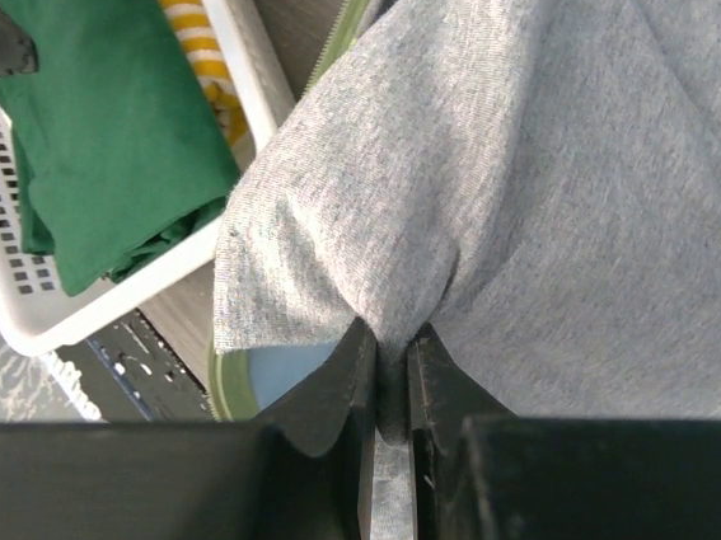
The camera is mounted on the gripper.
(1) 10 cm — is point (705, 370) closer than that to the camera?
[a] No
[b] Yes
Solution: [a] No
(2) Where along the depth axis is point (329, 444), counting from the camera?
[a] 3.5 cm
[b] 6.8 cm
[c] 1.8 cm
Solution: [b] 6.8 cm
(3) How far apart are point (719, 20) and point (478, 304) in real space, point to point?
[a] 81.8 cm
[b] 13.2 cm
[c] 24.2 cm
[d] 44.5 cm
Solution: [b] 13.2 cm
